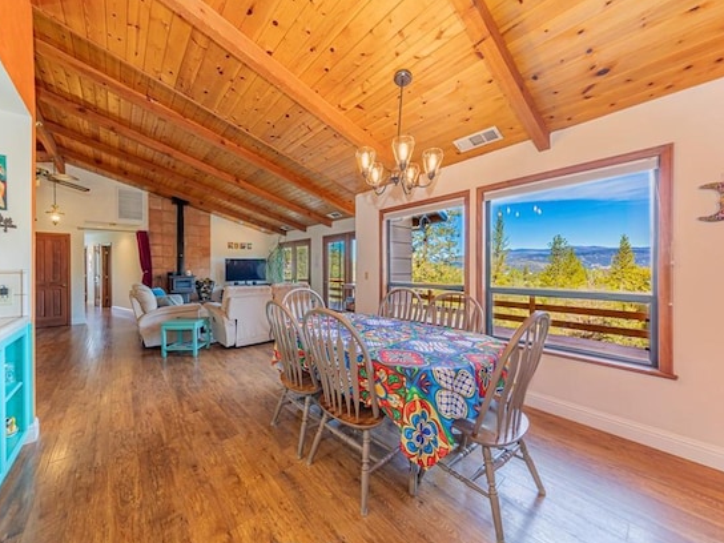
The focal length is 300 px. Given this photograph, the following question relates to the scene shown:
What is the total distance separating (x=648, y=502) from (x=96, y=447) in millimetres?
3295

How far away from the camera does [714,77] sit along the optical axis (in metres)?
2.05

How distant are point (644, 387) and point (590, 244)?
1.20 m

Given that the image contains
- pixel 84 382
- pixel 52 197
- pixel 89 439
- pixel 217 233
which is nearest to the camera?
pixel 89 439

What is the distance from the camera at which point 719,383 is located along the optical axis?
6.73 ft

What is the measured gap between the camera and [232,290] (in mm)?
4286

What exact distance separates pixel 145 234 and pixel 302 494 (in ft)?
25.4

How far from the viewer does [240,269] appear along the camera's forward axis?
8.25 meters

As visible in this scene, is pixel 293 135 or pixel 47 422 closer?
pixel 47 422

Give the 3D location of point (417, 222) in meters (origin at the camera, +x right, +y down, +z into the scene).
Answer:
(0.80, -0.72, 4.63)

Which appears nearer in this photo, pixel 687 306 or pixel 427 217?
pixel 687 306

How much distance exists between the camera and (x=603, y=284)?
8.82 feet

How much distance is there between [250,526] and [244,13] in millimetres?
3048

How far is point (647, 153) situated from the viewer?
7.56ft

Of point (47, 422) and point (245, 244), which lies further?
point (245, 244)

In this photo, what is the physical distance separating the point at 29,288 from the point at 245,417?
5.81ft

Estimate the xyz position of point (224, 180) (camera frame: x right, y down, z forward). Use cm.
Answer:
(-243, -158, 516)

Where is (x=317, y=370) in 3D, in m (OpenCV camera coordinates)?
(-0.29, 0.63, 1.89)

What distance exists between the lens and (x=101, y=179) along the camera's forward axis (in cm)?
655

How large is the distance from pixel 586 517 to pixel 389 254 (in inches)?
130

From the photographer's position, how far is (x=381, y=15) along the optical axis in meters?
2.00

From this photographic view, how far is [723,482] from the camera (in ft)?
6.15

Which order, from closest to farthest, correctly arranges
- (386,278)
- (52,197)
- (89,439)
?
(89,439) < (386,278) < (52,197)
